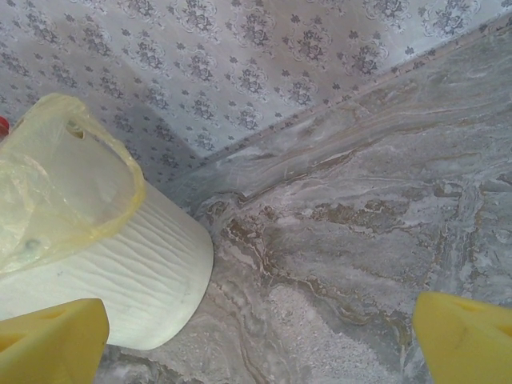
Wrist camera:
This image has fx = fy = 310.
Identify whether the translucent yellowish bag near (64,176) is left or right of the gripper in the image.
Left.
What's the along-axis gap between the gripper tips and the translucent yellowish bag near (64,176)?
~20.1 cm.
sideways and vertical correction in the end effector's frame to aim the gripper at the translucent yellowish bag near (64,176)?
18.1 cm left, 3.9 cm down.
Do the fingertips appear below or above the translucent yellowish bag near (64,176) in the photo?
Below.
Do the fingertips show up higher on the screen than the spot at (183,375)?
Yes.
